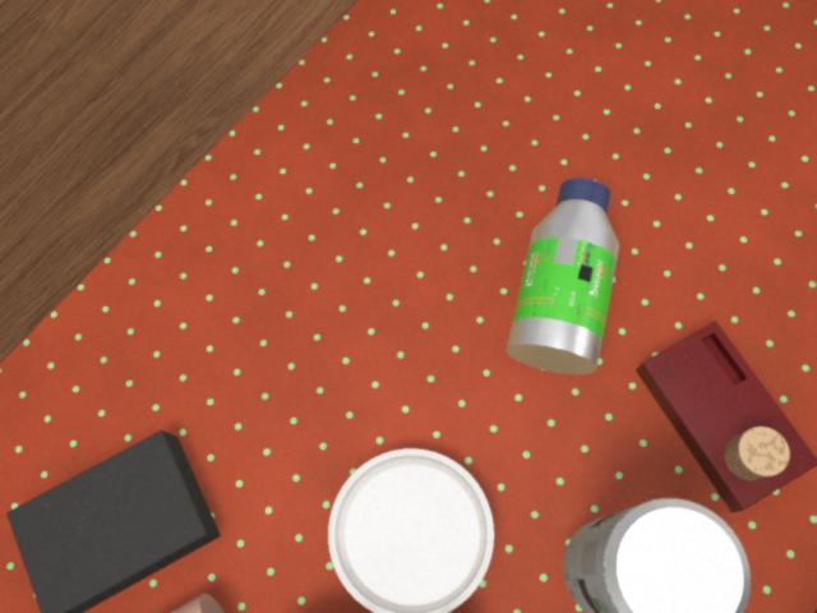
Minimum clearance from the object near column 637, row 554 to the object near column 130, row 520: 19 centimeters
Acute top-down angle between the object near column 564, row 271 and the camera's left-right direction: 76°
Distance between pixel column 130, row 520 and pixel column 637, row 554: 26 centimeters
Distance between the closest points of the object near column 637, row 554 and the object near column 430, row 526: 4 centimeters
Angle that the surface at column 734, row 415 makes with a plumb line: 90°
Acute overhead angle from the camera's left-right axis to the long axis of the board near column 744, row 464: 61°
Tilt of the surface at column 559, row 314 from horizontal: 4°
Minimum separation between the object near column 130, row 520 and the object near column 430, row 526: 6 centimeters
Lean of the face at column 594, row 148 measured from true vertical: 90°
